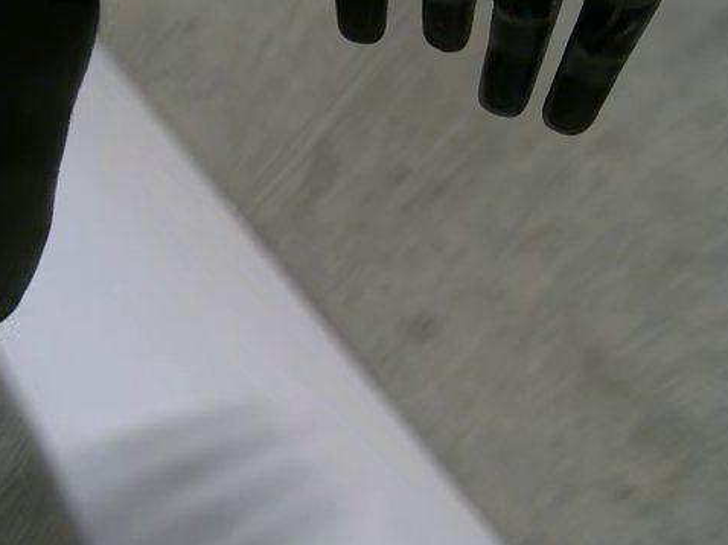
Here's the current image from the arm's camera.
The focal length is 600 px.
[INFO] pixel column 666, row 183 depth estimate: 46.5 cm
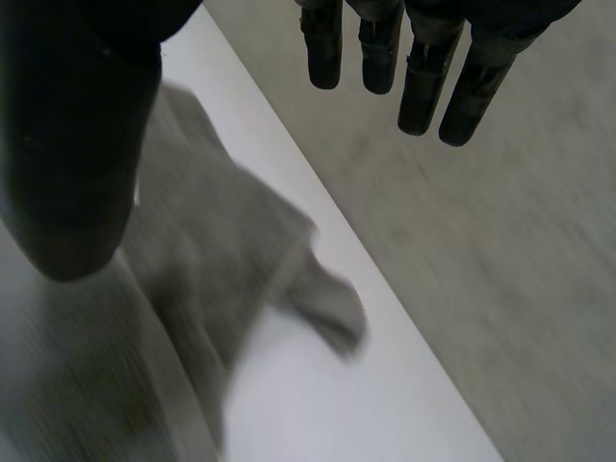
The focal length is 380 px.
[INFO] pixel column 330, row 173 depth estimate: 75.7 cm
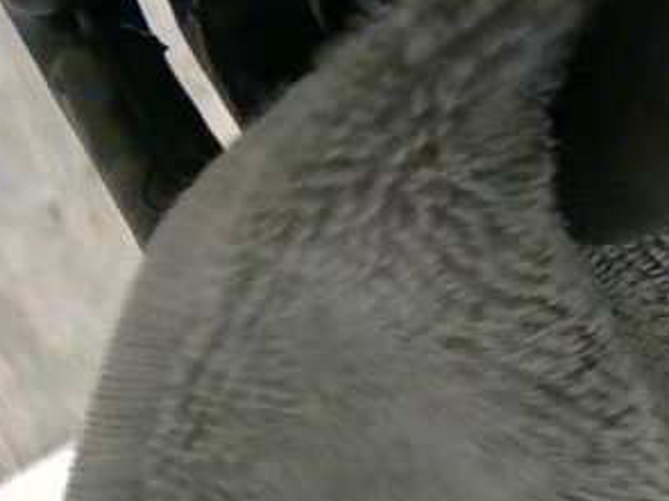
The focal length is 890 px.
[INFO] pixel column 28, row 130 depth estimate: 63.1 cm
